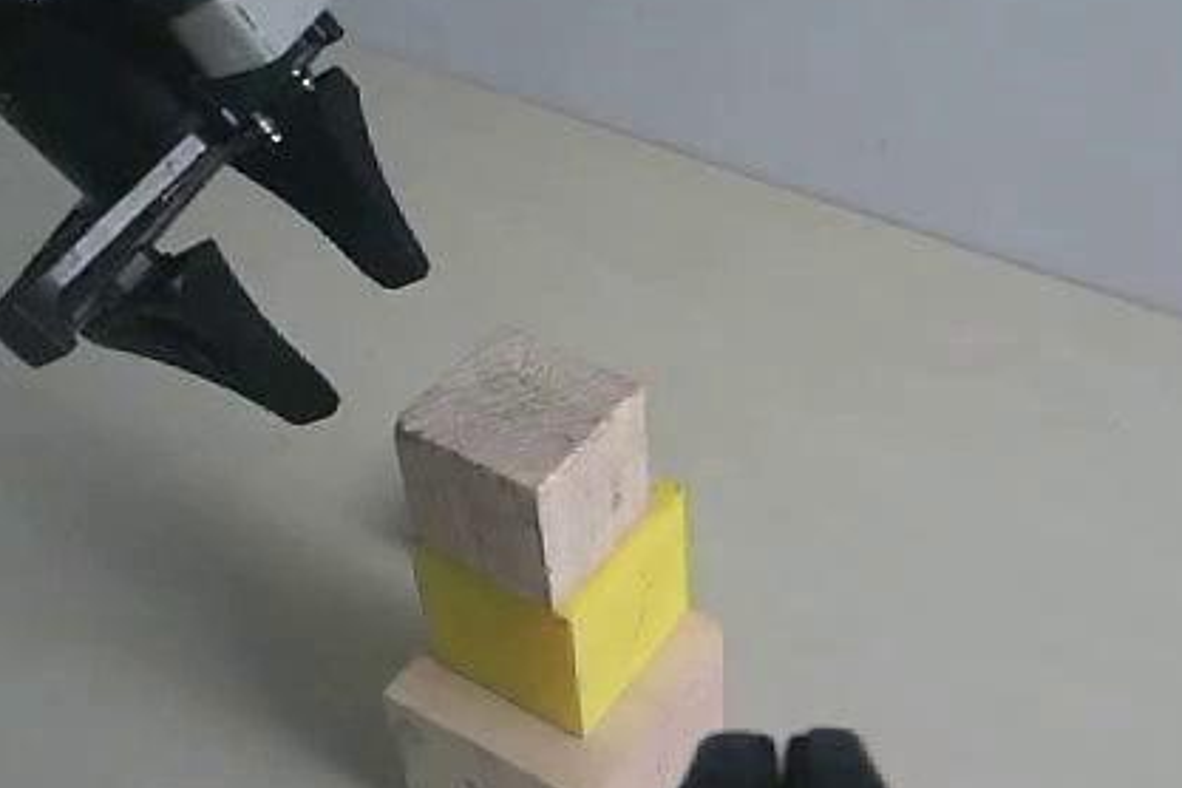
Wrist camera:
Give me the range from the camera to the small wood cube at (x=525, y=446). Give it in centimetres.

37.1 cm

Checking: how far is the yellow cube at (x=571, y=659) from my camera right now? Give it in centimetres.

40.6 cm

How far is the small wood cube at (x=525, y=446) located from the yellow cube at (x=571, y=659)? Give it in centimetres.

7.1 cm

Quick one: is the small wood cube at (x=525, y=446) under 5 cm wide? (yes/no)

No

